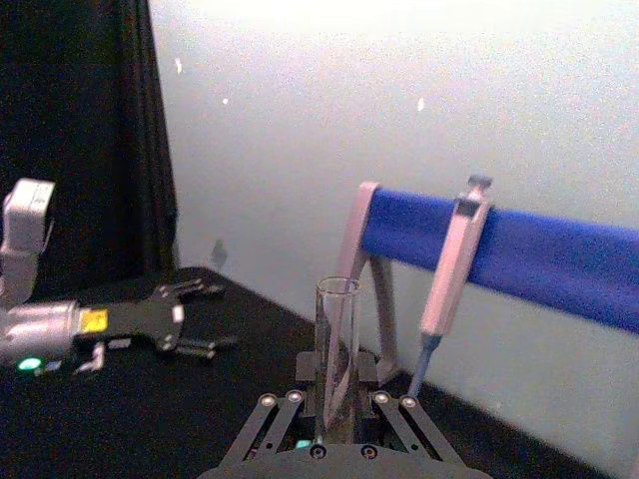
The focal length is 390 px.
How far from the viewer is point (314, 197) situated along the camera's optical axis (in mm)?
654

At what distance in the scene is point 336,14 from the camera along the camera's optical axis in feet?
1.81

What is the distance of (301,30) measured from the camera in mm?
606

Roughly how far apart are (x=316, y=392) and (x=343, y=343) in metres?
0.02

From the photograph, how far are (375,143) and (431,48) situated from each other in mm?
136

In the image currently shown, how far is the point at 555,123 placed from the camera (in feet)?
1.26

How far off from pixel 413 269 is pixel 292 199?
0.859ft

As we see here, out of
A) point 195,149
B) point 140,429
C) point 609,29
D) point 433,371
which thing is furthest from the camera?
point 195,149

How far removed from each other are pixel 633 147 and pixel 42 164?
1.02 meters

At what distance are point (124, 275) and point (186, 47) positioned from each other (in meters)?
0.59

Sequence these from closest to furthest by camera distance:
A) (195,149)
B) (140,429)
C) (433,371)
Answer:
1. (140,429)
2. (433,371)
3. (195,149)

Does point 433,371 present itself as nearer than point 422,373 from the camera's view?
No

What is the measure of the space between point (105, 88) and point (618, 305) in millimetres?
1029

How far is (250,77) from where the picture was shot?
2.348ft

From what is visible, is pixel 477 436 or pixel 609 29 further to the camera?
pixel 477 436

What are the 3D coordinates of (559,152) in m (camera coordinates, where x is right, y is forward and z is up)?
(0.240, 0.386, 0.087)

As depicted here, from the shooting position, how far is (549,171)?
39.6 centimetres

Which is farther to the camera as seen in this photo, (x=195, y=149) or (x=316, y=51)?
(x=195, y=149)

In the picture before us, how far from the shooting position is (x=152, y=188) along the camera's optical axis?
981 mm

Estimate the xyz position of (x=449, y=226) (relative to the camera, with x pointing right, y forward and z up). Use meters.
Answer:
(0.110, 0.326, 0.011)

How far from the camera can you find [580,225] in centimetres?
29.0

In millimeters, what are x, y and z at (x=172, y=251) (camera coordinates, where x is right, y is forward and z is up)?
(-388, 1051, -33)

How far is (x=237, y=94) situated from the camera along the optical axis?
29.58 inches
